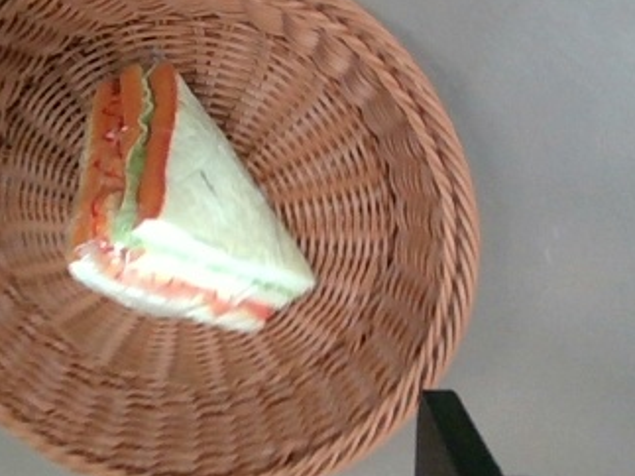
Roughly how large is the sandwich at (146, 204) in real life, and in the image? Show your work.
Actual size ~ 12.2 cm
Endpoints: (90, 119), (229, 327)
Apparent size = sqrt((229 - 90)**2 + (327 - 119)**2) = 250 px
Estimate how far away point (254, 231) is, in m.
0.350
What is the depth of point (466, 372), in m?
0.434
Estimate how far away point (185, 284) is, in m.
0.326
